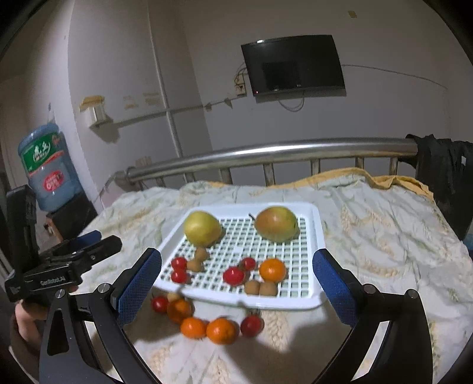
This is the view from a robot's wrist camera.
**To guide a person at the camera from the wall television to the yellow pear near (202,227), do I say go left or right?**
left

**Pushing the reddish pear near (276,227) over toward the yellow pear near (202,227): left or right, camera view?**
left

**If the arm drove the camera straight at either of the steel bedrail or the yellow pear near (202,227) at the same speed, which would leave less time to stop before impact?**
the yellow pear

**If an ultrasonic sensor beside the lens pinged both, which echo would return first: the wall television or the reddish pear near (276,227)?**
the reddish pear

